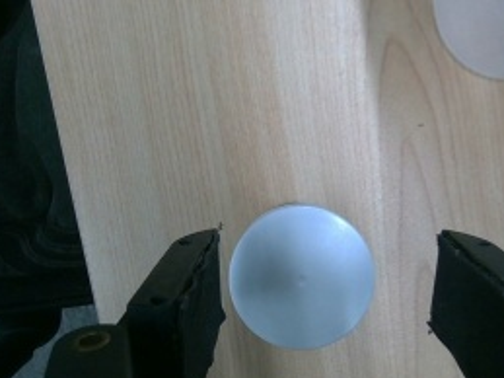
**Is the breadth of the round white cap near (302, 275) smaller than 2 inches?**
Yes

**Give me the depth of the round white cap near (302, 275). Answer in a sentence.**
Relative to the camera, the round white cap near (302, 275) sits at a depth of 117 millimeters.

